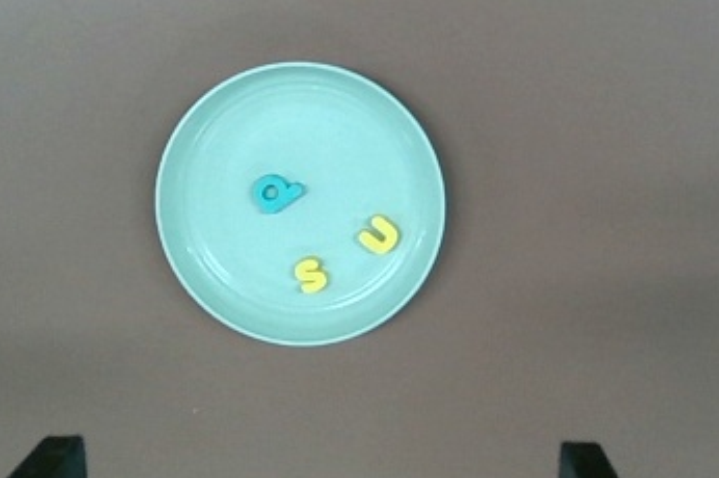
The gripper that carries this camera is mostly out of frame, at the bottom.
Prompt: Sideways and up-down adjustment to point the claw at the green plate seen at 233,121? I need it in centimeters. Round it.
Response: left by 9 centimetres, then up by 5 centimetres

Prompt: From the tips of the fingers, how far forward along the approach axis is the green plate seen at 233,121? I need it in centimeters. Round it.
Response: approx. 40 centimetres

